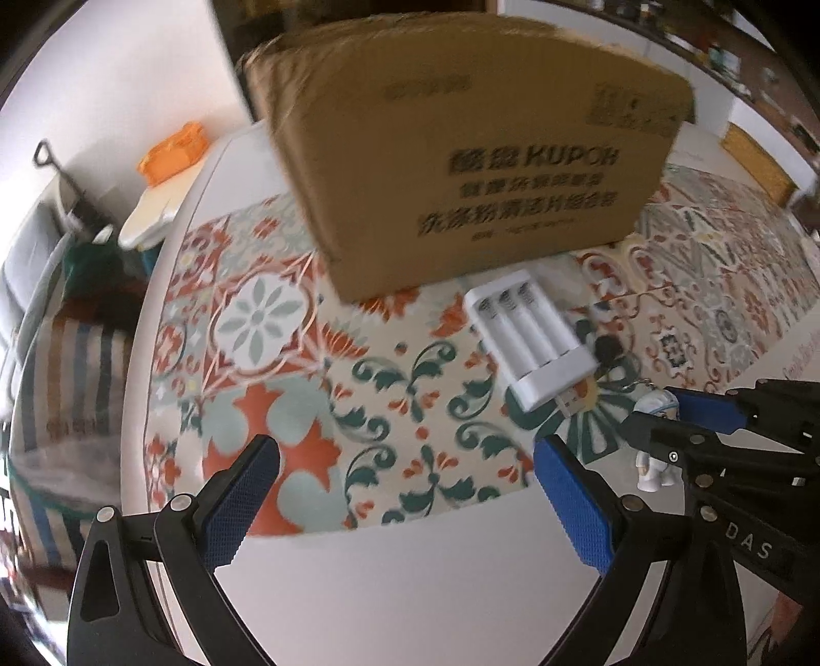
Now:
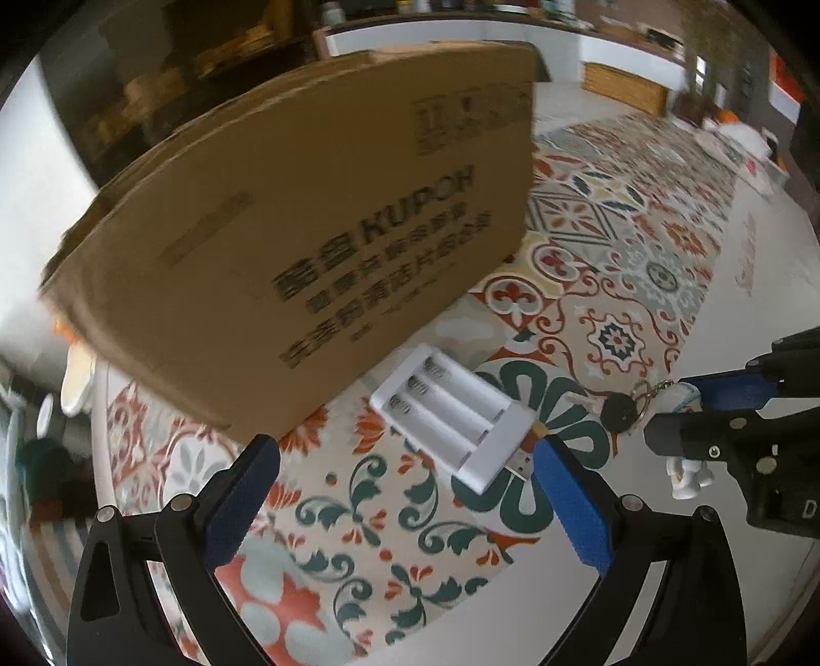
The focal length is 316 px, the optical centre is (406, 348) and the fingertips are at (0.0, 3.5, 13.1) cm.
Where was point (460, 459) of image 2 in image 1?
[522, 373]
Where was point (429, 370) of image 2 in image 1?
[522, 293]
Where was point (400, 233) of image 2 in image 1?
[550, 171]
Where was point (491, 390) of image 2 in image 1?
[567, 331]
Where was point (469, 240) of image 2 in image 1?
[592, 207]
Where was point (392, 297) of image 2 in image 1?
[519, 219]
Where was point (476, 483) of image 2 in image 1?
[526, 401]
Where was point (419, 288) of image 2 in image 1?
[540, 224]
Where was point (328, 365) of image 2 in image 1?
[442, 252]
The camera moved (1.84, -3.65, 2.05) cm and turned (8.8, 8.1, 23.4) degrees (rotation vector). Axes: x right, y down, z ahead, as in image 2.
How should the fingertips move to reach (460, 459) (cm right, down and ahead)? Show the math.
In image 1: (522, 373)
Lens distortion: too large to triangulate
Depth ≈ 14.2 cm
Right of the camera ≈ 2.5 cm
Down from the camera ≈ 5.3 cm
From the fingertips = (right, down, depth) − fingertips = (2.5, 5.3, 14.2) − (0.0, 3.5, 13.1) = (2.5, 1.8, 1.1) cm
Between the fingers? no
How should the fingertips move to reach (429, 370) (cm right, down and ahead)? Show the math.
In image 1: (522, 293)
Lens distortion: too large to triangulate
Depth ≈ 16.9 cm
Right of the camera = (x − centre x) × depth / focal length = (429 − 406) × 16.9 / 316 = 1.2 cm
Down from the camera = (y − centre y) × depth / focal length = (370 − 348) × 16.9 / 316 = 1.2 cm
From the fingertips = (right, down, depth) − fingertips = (1.2, 1.2, 16.9) − (0.0, 3.5, 13.1) = (1.2, -2.3, 3.8) cm
Between the fingers? no
